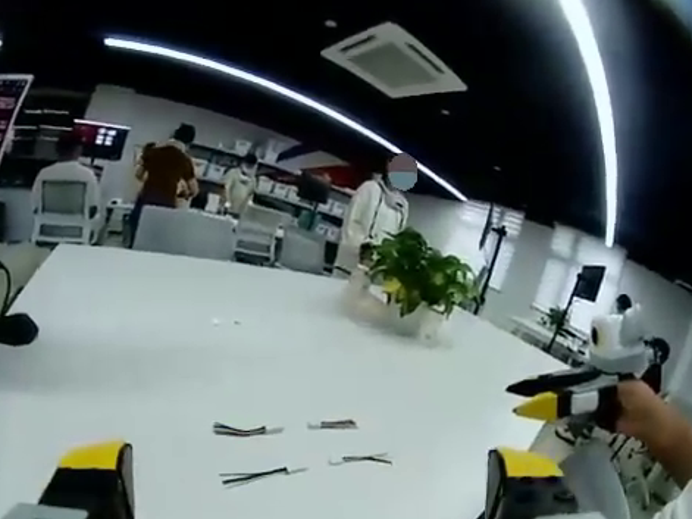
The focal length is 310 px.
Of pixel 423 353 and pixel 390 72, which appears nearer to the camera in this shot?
pixel 423 353

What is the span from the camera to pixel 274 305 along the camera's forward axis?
85.5 centimetres

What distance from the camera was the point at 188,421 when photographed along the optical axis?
300 mm

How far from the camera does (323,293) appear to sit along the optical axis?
1191mm

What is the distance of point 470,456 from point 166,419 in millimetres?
454

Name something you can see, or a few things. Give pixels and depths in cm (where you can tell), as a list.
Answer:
- black computer mouse [12,330]
- potted plant [417,280]: 93.0 cm
- large white table [216,338]: 54.0 cm

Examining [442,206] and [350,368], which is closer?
[350,368]

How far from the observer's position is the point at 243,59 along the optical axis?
3271 millimetres

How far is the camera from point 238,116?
17.161ft

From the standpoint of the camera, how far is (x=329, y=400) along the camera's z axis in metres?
0.46

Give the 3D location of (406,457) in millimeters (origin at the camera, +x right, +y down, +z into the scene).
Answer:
(91, 270, 362)

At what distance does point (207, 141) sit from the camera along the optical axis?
5.11 metres

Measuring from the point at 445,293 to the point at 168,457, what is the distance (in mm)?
840

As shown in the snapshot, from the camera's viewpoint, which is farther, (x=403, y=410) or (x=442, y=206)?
(x=442, y=206)

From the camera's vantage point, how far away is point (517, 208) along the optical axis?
5.21 m

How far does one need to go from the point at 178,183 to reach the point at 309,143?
13.947 feet

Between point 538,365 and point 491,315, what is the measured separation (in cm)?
420.2

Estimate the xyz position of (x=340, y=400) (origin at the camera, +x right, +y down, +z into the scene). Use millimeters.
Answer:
(-7, 227, 467)
